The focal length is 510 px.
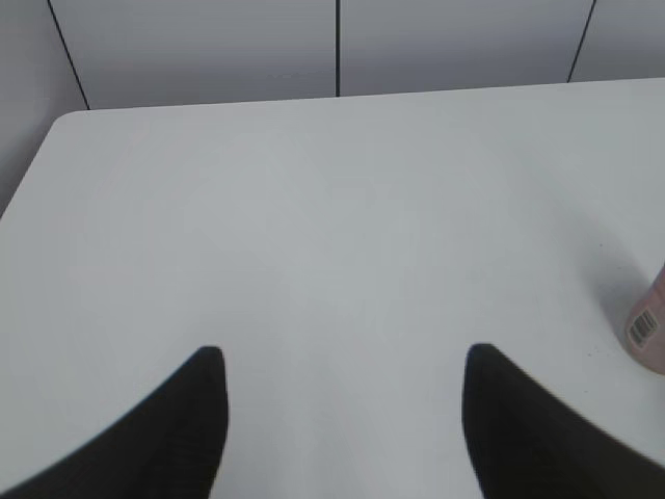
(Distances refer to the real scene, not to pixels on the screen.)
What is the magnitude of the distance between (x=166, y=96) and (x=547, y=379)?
615mm

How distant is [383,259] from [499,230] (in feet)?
0.399

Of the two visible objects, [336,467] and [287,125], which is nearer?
[336,467]

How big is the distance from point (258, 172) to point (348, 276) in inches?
7.48

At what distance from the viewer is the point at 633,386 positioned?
38.5 centimetres

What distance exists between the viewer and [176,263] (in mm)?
489

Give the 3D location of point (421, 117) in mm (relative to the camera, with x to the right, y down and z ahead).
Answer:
(115, -148, 661)

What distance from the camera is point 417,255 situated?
0.488m

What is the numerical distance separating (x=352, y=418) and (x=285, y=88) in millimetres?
515

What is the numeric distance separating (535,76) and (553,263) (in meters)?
0.399

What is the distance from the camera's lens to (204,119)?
67.4cm

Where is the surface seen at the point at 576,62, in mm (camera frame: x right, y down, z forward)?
(356, -248, 754)

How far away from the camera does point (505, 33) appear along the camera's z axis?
0.715 meters

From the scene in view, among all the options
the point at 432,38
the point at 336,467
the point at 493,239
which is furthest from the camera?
the point at 432,38

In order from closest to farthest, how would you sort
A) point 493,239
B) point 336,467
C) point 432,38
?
point 336,467 → point 493,239 → point 432,38

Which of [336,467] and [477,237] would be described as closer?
[336,467]

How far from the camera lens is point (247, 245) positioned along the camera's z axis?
50.4 centimetres

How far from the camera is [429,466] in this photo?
34.8cm

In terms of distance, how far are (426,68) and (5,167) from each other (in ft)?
1.813

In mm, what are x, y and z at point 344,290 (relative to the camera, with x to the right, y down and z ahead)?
(11, 52, 460)

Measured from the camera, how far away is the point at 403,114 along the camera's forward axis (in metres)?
0.666

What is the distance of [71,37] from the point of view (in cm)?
67.9
